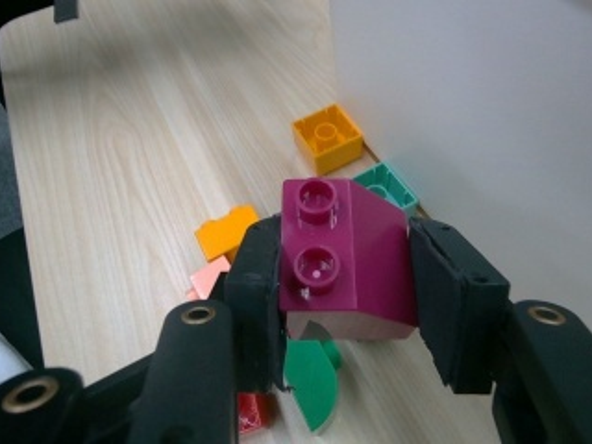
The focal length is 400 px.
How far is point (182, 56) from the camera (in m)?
0.322
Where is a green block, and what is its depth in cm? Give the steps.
Location: (387, 185)
Edge pixels: (368, 170), (419, 203)
Span in the image = √((419 − 368)² + (203 − 170)²) = 61 px
Real span ≈ 3.4 cm
Distance = focal length × real span ÷ span in the image = 400 × 3.4 ÷ 61 = 22.3 cm
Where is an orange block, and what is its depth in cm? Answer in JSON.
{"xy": [326, 135], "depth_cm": 24.6}
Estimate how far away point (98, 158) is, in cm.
27.3
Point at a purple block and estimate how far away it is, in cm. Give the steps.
Location: (346, 254)
Edge pixels: (348, 180), (348, 337)
Span in the image = 337 − 180 = 157 px
Real span ≈ 3.5 cm
Distance = focal length × real span ÷ span in the image = 400 × 3.5 ÷ 157 = 8.9 cm
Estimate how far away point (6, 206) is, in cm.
102.8
